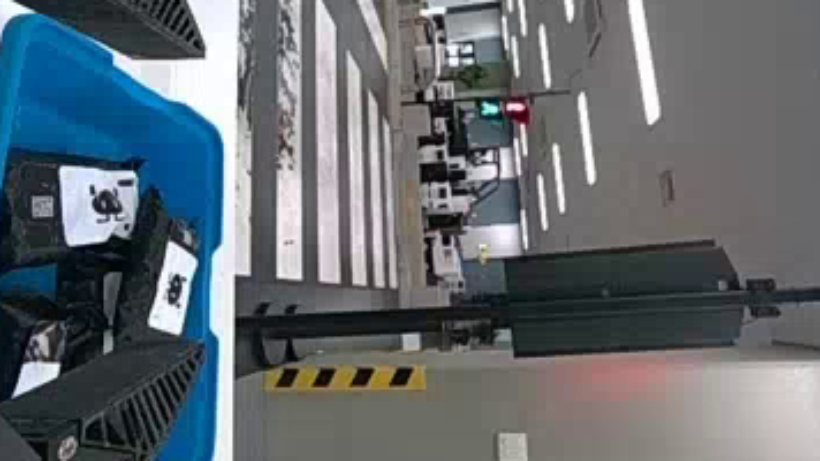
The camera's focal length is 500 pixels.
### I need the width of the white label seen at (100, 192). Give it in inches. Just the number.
2.1

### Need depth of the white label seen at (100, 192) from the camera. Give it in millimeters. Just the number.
368

